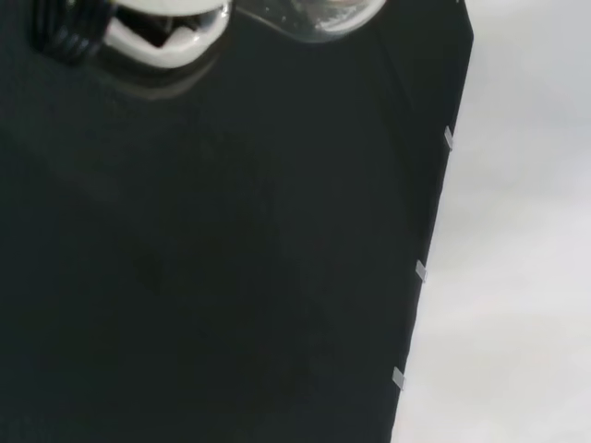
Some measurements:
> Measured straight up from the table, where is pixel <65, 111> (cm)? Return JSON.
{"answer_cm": 0.0}
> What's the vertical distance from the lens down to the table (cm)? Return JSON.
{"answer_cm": 29.4}
